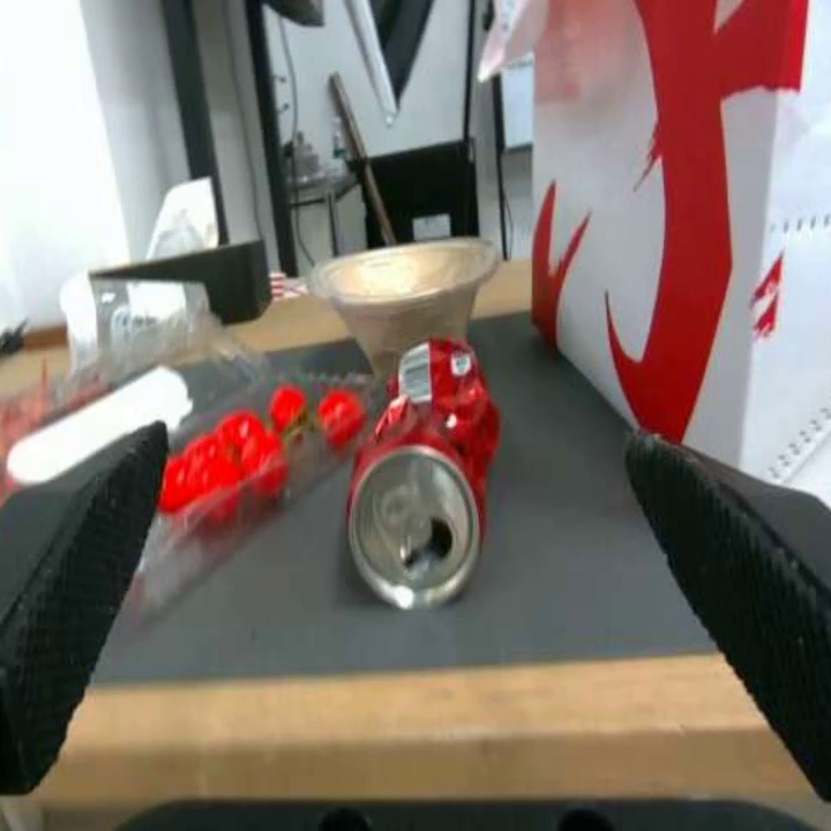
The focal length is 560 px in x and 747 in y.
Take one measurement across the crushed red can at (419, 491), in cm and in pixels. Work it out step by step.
True size ≈ 13.4 cm
Edge pixels: (401, 607), (444, 339)
Size in pixels = √((444 - 401)² + (607 - 339)²) = 271 px
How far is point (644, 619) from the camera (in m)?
0.21
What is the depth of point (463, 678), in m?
0.20
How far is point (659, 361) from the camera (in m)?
0.27
